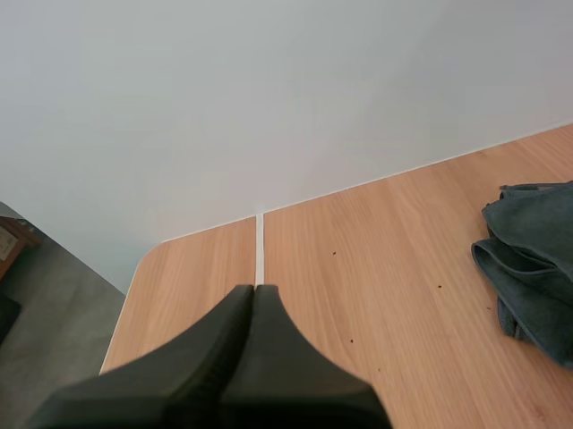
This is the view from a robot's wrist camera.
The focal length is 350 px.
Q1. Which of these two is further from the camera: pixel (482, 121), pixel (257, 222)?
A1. Pixel (257, 222)

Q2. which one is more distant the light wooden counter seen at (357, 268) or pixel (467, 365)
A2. The light wooden counter seen at (357, 268)

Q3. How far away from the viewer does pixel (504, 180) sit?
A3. Roughly 0.437 metres

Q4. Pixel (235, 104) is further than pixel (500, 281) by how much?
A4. Roughly 0.086 metres

